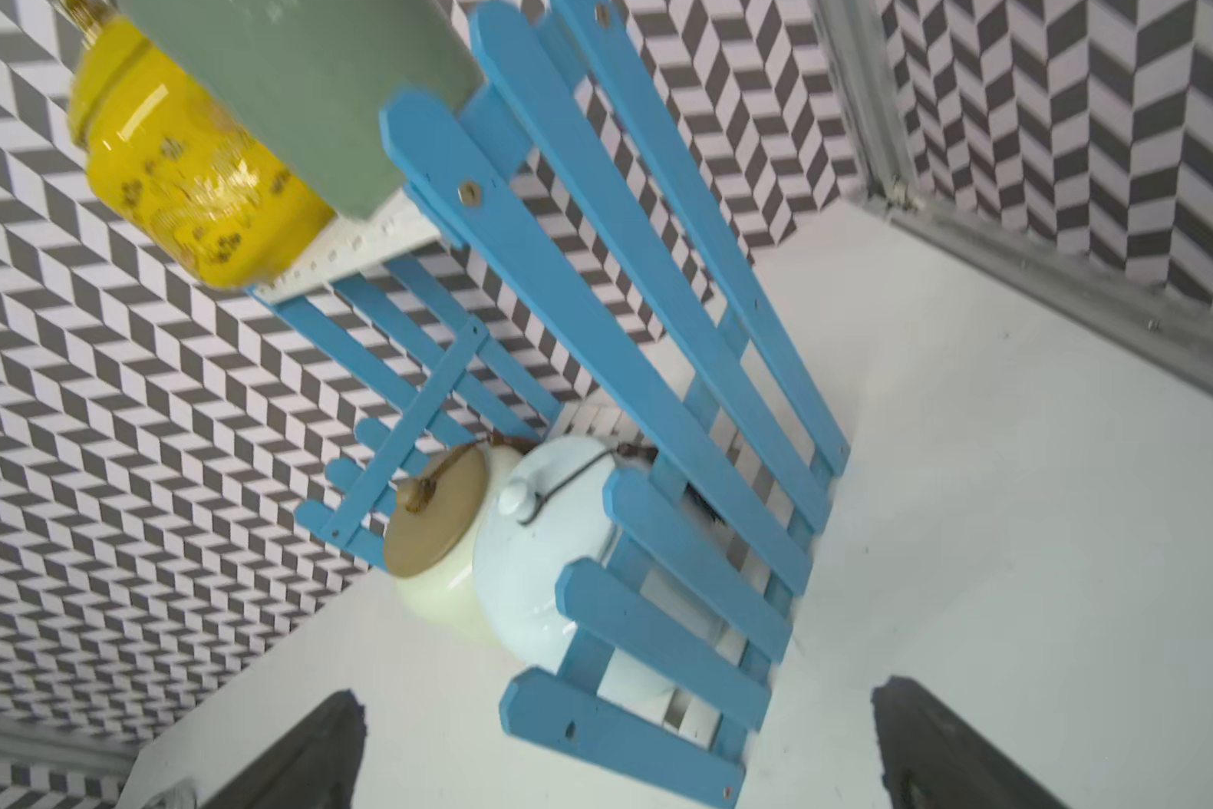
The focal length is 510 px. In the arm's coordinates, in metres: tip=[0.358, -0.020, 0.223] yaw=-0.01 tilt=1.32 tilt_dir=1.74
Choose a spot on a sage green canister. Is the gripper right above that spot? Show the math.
Sage green canister: pixel (297, 18)
Where the gripper would land: below the picture
Offset right in the picture ≈ -0.032 m
Offset up in the picture ≈ 0.149 m
Picture right, in the arm's axes = (cos(yaw), sin(yaw)) = (cos(-0.01), sin(-0.01)) = (1.000, -0.010)
Picture up, in the arm's axes = (-sin(yaw), cos(yaw)) = (0.010, 1.000)
Move = offset right · picture right + offset up · picture up = -0.032 · (1.000, -0.010) + 0.149 · (0.010, 1.000) = (-0.031, 0.149) m
Target = tip + move = (0.358, -0.020) + (-0.031, 0.149) = (0.327, 0.129) m
Distance to move = √((-0.031)² + 0.149²) = 0.152 m
Lined up (within 0.02 m)? 0.152 ≥ 0.02, so no
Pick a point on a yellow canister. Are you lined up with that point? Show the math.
Yellow canister: pixel (179, 168)
Where the gripper would land: below the picture
Offset right in the picture ≈ -0.135 m
Offset up in the picture ≈ 0.186 m
Picture right, in the arm's axes = (cos(yaw), sin(yaw)) = (cos(-0.01), sin(-0.01)) = (1.000, -0.010)
Picture up, in the arm's axes = (-sin(yaw), cos(yaw)) = (0.010, 1.000)
Move = offset right · picture right + offset up · picture up = -0.135 · (1.000, -0.010) + 0.186 · (0.010, 1.000) = (-0.133, 0.187) m
Target = tip + move = (0.358, -0.020) + (-0.133, 0.187) = (0.225, 0.167) m
Distance to move = √((-0.133)² + 0.187²) = 0.229 m
Lined up (within 0.02 m)? 0.229 ≥ 0.02, so no
